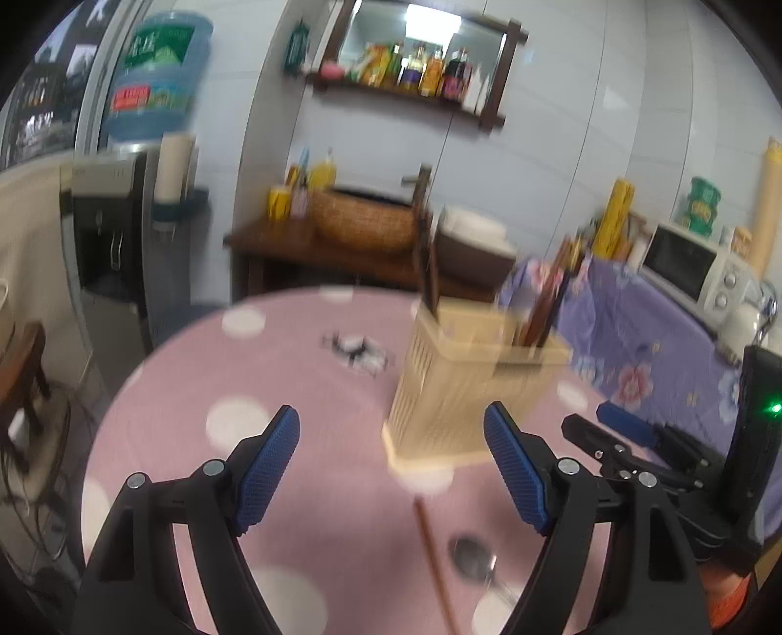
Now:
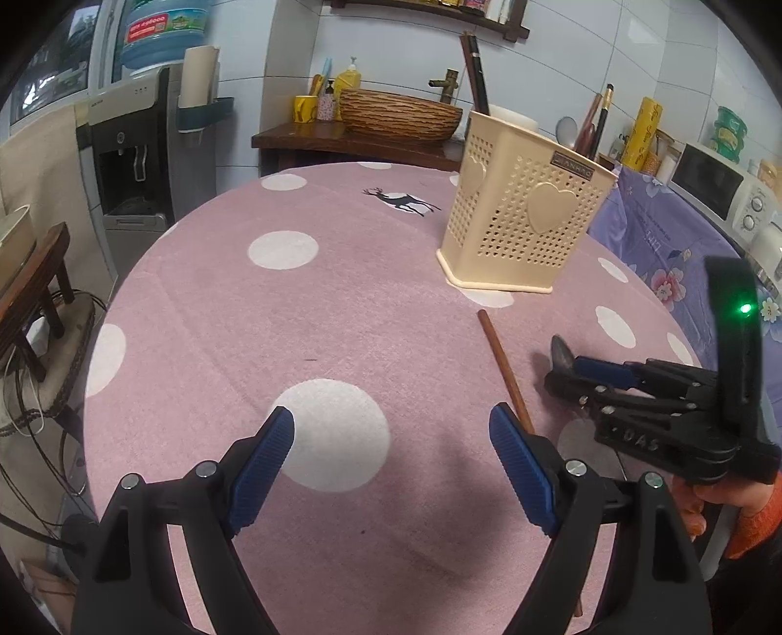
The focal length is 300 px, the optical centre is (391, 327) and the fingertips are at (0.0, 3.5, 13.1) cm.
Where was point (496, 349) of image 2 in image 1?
[425, 539]
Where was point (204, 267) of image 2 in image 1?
[164, 436]
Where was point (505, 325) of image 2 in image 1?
[439, 510]
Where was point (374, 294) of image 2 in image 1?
[316, 488]
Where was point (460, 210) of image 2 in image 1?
[400, 406]
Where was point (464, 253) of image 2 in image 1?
[405, 441]
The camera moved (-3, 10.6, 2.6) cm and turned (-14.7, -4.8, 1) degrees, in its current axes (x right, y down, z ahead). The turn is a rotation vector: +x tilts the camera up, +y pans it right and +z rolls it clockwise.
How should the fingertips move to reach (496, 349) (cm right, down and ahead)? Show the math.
Match in image 1: (425, 539)
Lens distortion: too large to triangulate
Depth by eye ≈ 22.0 cm
Right of the camera ≈ 8.0 cm
Down from the camera ≈ 1.7 cm
Offset = (right, down, depth) - fingertips = (8.0, 1.7, 22.0) - (0.0, 3.5, 13.1) = (8.0, -1.8, 8.9) cm
Between the fingers? no
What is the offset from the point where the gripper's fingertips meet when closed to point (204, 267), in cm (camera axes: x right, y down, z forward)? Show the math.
Match in image 1: (164, 436)
Lens distortion: too large to triangulate
Depth by eye ≈ 23.0 cm
Right of the camera ≈ -17.0 cm
Down from the camera ≈ -5.5 cm
Offset = (right, down, depth) - fingertips = (-17.0, -5.5, 23.0) - (0.0, 3.5, 13.1) = (-17.0, -9.0, 9.9) cm
Between the fingers? no
